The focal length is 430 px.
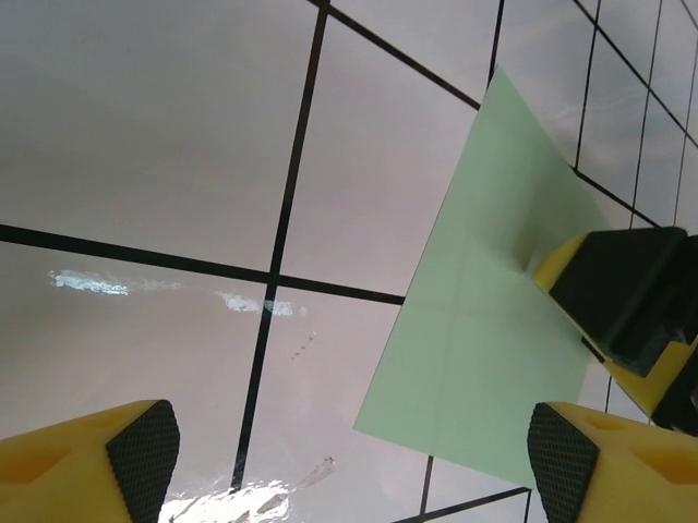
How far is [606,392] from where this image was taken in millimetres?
326

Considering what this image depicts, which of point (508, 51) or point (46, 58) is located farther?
point (508, 51)

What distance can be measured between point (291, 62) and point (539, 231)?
0.176 meters

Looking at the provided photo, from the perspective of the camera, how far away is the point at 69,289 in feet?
0.369

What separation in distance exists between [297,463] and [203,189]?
104mm

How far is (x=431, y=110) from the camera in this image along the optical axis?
0.191m

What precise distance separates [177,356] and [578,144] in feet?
0.885

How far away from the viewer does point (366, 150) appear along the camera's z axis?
17.0cm

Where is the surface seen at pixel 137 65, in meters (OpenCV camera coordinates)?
(-0.058, -0.055, 0.119)

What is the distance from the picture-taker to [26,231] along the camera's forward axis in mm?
106

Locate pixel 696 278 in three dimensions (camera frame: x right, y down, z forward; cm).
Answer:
(14.3, 0.6, 17.4)

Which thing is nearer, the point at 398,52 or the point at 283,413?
the point at 283,413

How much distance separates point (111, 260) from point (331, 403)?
94 mm

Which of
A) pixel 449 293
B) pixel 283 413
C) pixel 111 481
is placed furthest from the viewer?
pixel 449 293

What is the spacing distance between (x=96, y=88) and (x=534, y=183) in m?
0.220

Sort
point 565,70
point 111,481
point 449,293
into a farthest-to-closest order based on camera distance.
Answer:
point 565,70 → point 449,293 → point 111,481

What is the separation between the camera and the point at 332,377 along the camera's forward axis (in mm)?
166

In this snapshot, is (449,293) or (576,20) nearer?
(449,293)

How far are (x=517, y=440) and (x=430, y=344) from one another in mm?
104

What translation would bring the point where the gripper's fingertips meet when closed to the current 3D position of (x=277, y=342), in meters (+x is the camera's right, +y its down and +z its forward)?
(-0.026, -0.007, 0.057)

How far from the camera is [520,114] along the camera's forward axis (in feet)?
0.769

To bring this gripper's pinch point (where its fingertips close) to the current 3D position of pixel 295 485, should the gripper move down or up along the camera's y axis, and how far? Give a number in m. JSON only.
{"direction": "down", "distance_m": 0.048}

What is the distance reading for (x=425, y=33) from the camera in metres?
0.186

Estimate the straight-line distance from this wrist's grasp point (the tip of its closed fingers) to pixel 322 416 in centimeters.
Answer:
7.6

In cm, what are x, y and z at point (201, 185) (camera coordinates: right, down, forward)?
(-4.5, -2.4, 13.2)

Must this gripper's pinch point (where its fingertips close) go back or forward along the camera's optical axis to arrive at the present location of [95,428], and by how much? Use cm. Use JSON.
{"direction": "back", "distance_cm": 1.7}

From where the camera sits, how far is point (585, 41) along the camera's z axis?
274 mm
